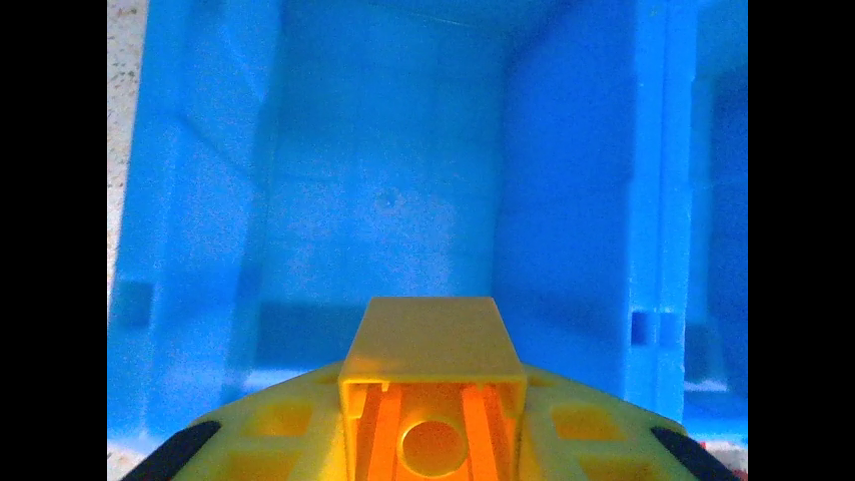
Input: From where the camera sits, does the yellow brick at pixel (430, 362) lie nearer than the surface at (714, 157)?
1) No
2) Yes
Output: 2
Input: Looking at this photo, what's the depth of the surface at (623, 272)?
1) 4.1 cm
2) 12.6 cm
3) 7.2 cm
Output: 2
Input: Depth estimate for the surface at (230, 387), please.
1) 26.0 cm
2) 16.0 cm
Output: 2
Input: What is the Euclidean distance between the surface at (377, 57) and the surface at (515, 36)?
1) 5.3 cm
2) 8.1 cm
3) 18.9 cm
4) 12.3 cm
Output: 2
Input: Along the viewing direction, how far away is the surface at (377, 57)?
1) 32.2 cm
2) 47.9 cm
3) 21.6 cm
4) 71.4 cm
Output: 3
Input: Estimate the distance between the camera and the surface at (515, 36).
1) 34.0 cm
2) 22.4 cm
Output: 2
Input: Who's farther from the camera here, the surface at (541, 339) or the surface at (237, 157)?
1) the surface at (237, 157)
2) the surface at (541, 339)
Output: 2
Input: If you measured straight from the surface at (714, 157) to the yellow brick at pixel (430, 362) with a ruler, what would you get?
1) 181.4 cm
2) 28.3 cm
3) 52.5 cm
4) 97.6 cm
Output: 2
